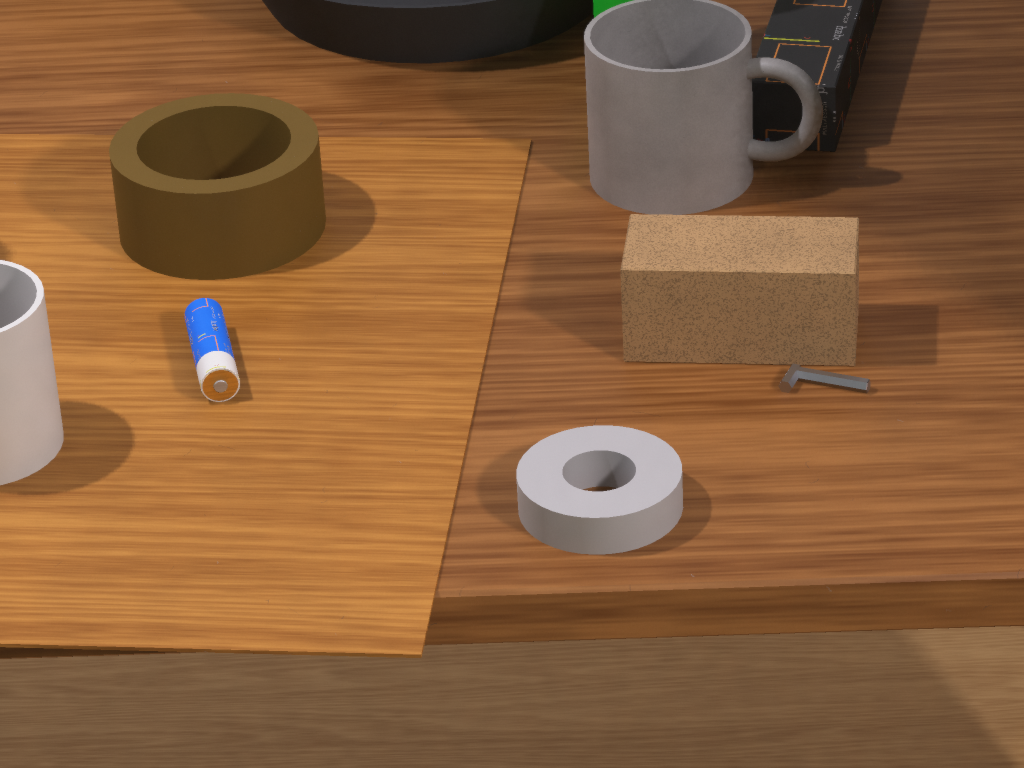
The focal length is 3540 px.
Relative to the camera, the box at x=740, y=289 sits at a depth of 5.3 feet.
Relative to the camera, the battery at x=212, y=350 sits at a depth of 5.3 feet.
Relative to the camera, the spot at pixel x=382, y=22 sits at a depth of 6.1 feet.
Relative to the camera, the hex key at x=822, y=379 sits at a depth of 5.3 feet.
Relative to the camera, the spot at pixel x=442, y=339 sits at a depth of 5.4 feet.
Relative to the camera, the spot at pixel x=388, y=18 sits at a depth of 6.1 feet.
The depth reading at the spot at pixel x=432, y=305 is 5.5 feet.
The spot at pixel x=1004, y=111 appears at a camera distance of 6.0 feet.
